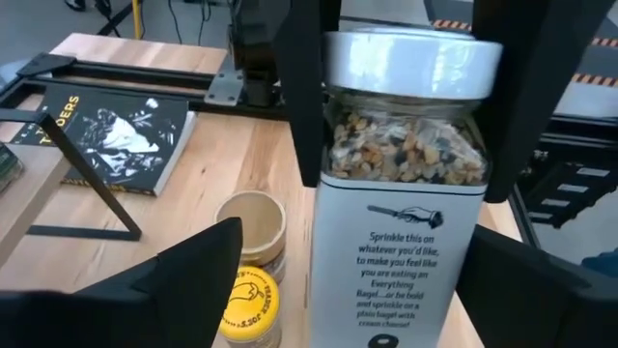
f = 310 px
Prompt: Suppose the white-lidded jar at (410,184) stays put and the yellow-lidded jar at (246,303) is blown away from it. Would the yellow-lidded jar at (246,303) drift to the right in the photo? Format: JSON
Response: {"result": "no"}

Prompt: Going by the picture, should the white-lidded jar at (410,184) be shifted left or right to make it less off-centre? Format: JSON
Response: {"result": "left"}

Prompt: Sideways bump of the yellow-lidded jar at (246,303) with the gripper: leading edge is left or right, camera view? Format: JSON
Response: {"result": "left"}

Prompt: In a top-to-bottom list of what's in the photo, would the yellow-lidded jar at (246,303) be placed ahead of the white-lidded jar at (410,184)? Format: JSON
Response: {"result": "no"}

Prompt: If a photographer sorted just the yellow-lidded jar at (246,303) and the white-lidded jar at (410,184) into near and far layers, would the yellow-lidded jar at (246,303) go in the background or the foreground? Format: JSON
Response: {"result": "the background"}

